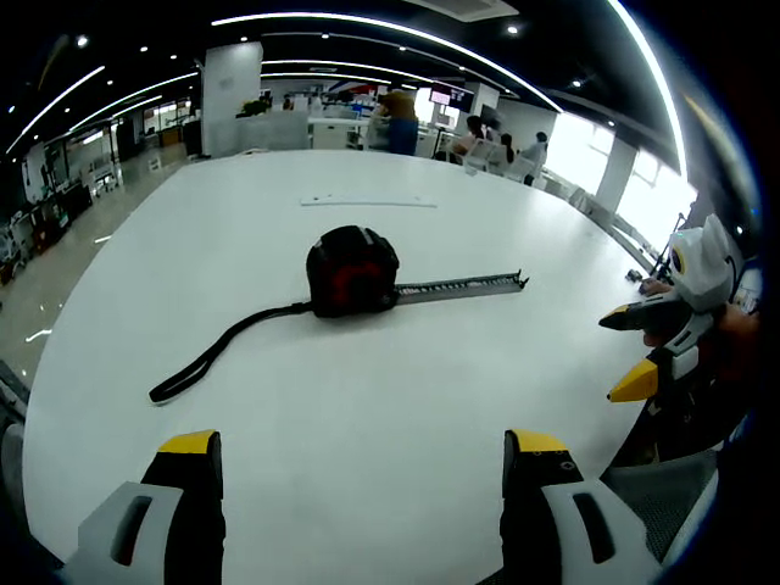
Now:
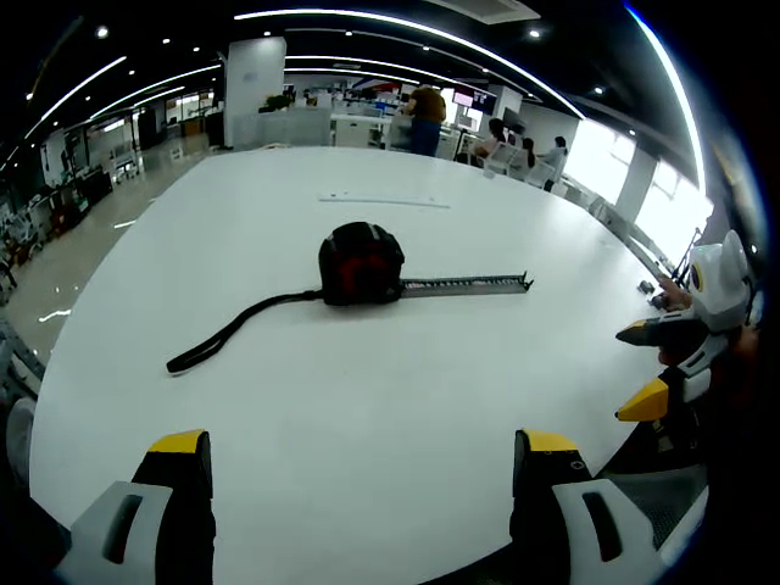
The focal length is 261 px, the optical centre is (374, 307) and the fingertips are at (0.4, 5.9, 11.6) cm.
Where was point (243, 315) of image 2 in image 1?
[228, 333]
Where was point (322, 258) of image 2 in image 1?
[310, 267]
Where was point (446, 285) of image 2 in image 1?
[442, 289]
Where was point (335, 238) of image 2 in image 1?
[324, 244]
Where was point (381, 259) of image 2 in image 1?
[376, 265]
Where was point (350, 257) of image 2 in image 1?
[343, 265]
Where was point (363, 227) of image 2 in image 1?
[354, 231]
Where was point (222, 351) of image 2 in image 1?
[209, 373]
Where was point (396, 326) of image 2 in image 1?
[391, 333]
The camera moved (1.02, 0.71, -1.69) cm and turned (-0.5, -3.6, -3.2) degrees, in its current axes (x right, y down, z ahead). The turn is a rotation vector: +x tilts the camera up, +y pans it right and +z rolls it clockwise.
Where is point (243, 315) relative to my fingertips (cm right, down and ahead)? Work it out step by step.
Same point in image 1: (228, 333)
Lens distortion: too large to triangulate
Estimated depth ~ 25.2 cm
Right of the camera ~ -13.9 cm
Down from the camera ~ 0.8 cm
Offset = (right, down, depth) - fingertips = (-13.9, 0.8, 25.2) - (0.4, 5.9, 11.6) = (-14.3, -5.1, 13.6) cm
Would the fingertips close on that exact spot? no
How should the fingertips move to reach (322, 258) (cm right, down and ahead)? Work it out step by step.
Same point in image 1: (310, 267)
Lens distortion: small
With the camera's turn undone = (310, 267) rotated by (0.5, 3.6, 3.2) degrees = (329, 262)
Parallax in x = 329 - 322 = 7 px, too small to triangulate
Estimated depth ~ 25.3 cm
Right of the camera ~ -5.2 cm
Down from the camera ~ -4.8 cm
Offset = (right, down, depth) - fingertips = (-5.2, -4.8, 25.3) - (0.4, 5.9, 11.6) = (-5.6, -10.7, 13.7) cm
Would the fingertips close on that exact spot? no
